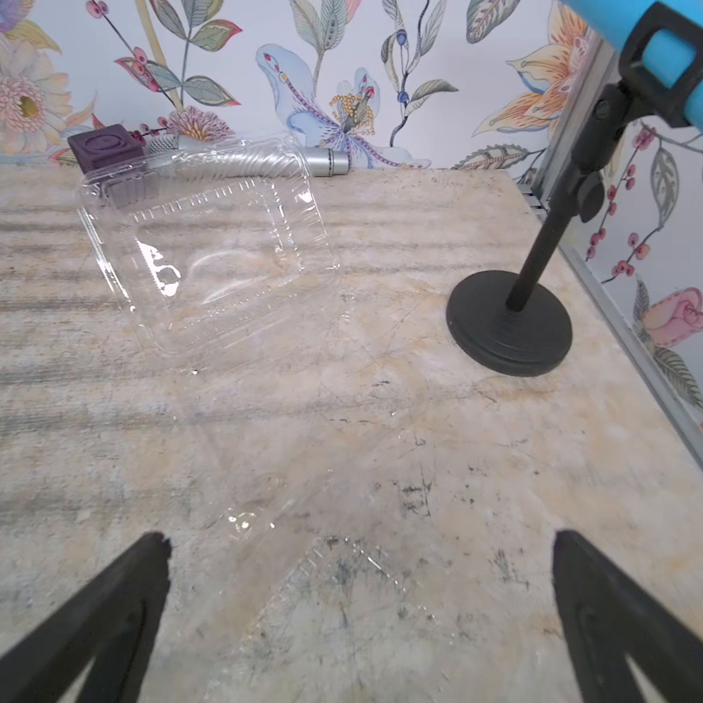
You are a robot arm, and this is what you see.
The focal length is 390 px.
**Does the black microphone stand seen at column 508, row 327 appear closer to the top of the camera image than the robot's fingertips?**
yes

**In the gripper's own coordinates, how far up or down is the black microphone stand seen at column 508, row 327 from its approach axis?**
64 mm down

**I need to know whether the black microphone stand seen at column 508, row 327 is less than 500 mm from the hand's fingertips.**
yes

